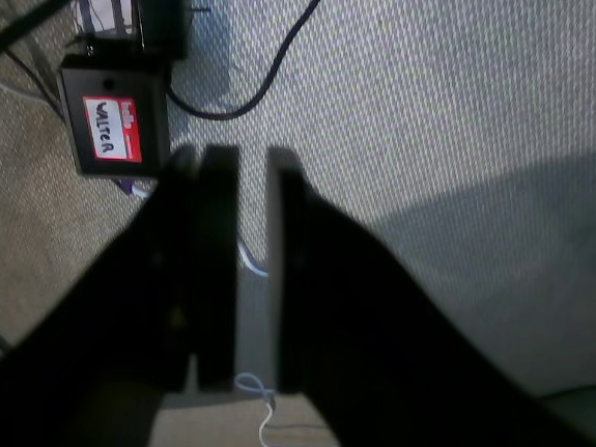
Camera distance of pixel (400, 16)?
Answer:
Depth: 58.1 centimetres.
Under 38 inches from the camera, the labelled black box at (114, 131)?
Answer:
yes
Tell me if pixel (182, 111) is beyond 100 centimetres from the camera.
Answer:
no
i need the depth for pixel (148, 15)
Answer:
It's roughly 52.7 centimetres from the lens.
